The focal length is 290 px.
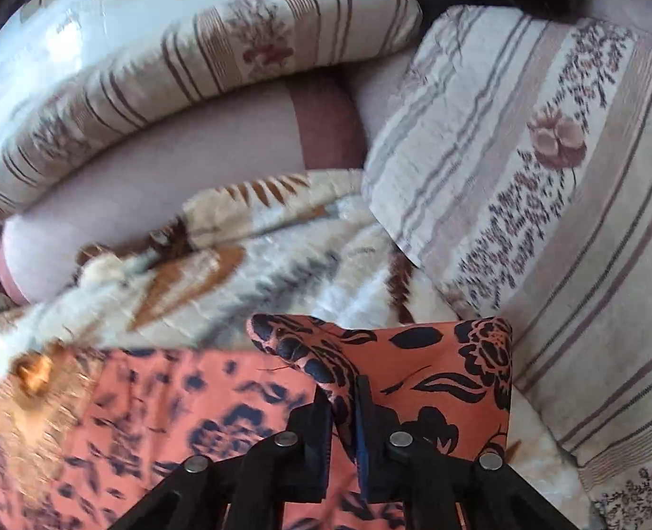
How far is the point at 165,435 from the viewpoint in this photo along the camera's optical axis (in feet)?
0.617

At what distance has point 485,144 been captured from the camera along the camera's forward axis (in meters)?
0.204

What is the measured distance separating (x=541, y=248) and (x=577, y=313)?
55 millimetres

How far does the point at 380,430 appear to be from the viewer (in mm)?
73

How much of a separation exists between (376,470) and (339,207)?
0.364 m

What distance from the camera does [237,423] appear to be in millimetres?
191

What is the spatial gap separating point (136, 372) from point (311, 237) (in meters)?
0.257

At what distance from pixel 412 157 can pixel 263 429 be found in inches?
10.96

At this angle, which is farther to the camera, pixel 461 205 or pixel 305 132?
pixel 305 132

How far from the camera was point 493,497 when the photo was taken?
40mm

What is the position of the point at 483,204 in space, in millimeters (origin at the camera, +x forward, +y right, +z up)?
(212, 128, 54)

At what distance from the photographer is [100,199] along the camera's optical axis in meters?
0.384

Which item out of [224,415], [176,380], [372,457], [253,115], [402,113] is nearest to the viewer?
[372,457]

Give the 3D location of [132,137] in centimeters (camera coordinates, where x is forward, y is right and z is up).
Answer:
(37.3, -31.8, 22.3)

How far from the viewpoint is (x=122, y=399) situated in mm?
210

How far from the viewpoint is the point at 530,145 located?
16.8 centimetres

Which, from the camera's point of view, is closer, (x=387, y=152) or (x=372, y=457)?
(x=372, y=457)

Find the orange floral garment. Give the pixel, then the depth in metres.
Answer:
[112, 425], 0.188 metres
